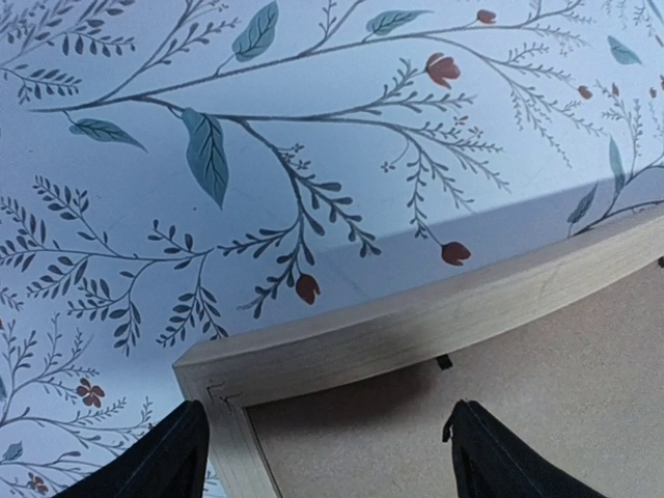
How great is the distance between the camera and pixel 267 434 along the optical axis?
12.1 cm

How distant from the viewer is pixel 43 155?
0.117 m

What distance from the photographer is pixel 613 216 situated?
0.438ft

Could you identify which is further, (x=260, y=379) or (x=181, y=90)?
(x=181, y=90)

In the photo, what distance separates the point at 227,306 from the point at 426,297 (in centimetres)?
7.0

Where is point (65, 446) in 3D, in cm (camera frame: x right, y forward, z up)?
(-12.8, 11.9, -9.8)

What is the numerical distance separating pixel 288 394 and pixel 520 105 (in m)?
0.144

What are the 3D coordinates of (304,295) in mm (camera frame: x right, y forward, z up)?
(-9, 125, -18)

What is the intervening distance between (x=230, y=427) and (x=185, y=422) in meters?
0.022

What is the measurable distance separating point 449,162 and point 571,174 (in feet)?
0.205

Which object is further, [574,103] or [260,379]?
[574,103]

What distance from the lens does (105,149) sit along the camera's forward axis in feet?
0.391

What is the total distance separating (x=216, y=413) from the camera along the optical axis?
9.7 cm

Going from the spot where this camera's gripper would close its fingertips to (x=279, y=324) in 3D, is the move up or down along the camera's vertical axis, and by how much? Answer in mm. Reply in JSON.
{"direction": "up", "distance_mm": 23}

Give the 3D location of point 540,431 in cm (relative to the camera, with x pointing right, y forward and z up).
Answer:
(9.6, 12.5, -8.5)

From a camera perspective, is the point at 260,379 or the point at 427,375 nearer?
the point at 260,379

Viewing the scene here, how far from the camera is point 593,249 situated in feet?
0.361

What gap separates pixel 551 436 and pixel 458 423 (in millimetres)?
84

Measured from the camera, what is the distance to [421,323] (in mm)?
104

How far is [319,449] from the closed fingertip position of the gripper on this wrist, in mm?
40

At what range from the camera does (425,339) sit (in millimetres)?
104

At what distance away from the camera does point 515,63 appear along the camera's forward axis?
0.129 m

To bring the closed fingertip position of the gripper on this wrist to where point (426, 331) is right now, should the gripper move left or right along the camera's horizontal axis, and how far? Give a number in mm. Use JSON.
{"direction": "right", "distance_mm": 30}

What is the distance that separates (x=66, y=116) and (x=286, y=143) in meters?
0.100

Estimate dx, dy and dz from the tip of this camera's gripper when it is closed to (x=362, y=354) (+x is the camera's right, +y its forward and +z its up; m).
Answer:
(0.010, 0.009, 0.019)
